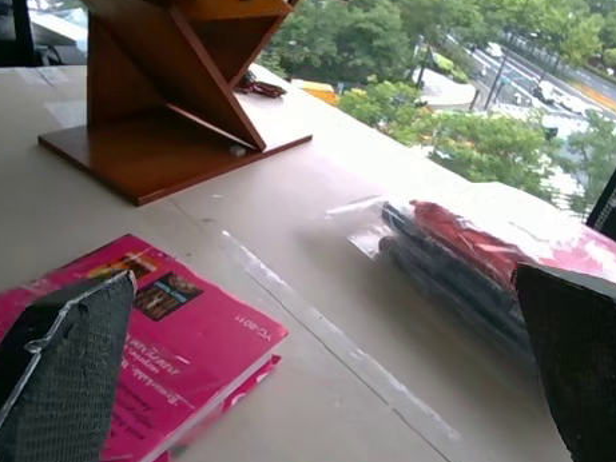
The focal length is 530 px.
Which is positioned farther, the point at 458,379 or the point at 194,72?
the point at 194,72

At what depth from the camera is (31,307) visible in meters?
0.07

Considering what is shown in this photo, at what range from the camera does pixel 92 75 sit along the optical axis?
1.800 ft

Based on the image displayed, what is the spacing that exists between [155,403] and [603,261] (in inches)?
14.37

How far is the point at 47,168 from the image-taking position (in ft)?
1.59

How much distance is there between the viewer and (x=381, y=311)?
1.331ft

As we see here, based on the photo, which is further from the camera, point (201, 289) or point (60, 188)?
point (60, 188)

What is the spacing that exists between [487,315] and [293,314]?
5.53 inches

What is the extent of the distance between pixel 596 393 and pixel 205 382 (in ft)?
0.76

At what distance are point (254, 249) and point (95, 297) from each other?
0.36 meters

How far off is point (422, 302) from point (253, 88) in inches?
18.53

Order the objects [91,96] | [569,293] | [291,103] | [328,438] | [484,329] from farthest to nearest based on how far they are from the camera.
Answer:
[291,103]
[91,96]
[484,329]
[328,438]
[569,293]

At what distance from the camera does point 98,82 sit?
557mm

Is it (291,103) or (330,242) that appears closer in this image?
(330,242)

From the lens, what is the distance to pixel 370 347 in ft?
1.21

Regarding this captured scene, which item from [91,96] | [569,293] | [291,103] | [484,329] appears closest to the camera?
[569,293]

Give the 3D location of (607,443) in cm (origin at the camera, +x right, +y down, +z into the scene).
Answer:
(4.2, 3.0, 7.5)

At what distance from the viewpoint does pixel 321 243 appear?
1.545 feet

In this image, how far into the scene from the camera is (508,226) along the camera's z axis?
1.440 feet

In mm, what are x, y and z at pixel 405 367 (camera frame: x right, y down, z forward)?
(65, 92, 360)

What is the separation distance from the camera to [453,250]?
406 mm

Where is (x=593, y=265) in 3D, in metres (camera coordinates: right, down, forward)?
(0.221, 0.026, 0.418)

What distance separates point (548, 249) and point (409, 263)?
10.6cm
